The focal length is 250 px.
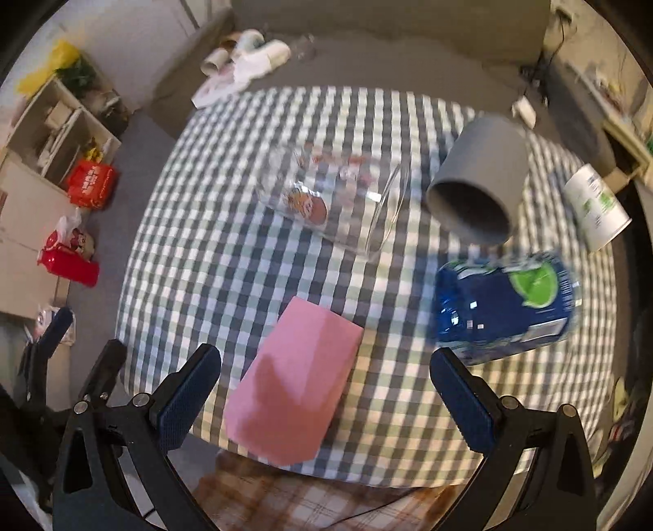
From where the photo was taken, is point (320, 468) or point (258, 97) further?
point (258, 97)

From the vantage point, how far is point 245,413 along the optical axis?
4.62 inches

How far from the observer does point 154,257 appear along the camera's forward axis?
0.709 ft

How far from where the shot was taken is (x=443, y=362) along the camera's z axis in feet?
0.308

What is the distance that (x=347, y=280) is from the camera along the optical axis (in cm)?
19.1

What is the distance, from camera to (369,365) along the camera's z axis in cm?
17.4

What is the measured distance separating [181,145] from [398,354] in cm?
33.5

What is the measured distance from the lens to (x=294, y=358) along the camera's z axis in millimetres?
130

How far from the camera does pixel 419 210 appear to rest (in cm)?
19.7

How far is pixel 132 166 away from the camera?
97.8cm

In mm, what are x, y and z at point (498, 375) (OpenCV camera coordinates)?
(141, 83, 159)

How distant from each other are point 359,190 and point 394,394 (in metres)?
0.143

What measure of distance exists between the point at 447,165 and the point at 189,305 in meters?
0.237

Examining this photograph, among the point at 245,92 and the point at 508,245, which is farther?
the point at 245,92

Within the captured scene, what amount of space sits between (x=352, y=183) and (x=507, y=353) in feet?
0.479

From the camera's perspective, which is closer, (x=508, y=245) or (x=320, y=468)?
(x=320, y=468)

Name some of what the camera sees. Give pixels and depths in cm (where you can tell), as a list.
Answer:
- blue cup (506, 310): 11.3 cm
- checked table (228, 261): 20.5 cm
- pink cup (294, 380): 12.6 cm
- white cup (596, 208)
- clear glass (334, 200)
- grey cup (477, 179): 12.8 cm

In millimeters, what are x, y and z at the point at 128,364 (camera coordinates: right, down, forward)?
(-211, 96, 194)
